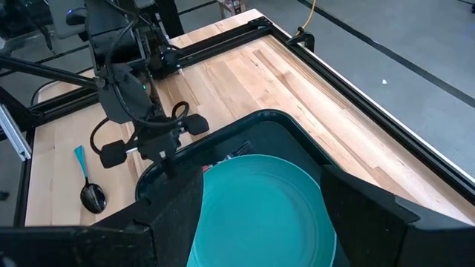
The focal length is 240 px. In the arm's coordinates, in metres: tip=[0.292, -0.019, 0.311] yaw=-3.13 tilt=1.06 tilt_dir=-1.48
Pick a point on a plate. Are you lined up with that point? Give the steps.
Plate: pixel (259, 211)
Going straight down, the gripper lands: below the picture
Gap right in the picture ~ -0.028 m
Gap up in the picture ~ 0.106 m
Picture right, in the arm's axes = (cos(yaw), sin(yaw)) = (cos(-3.13), sin(-3.13)) = (-1.000, -0.012)
Picture up, in the arm's axes = (-sin(yaw), cos(yaw)) = (0.012, -1.000)
Move = gap right * picture right + gap up * picture up = -0.028 * (-1.000, -0.012) + 0.106 * (0.012, -1.000) = (0.029, -0.106) m
Goal = tip + move = (0.292, -0.019) + (0.029, -0.106) = (0.321, -0.125) m
Length of the move = sqrt(0.029**2 + (-0.106)**2) = 0.110 m
Lined up (within 0.02 m)? 0.110 >= 0.02, so no
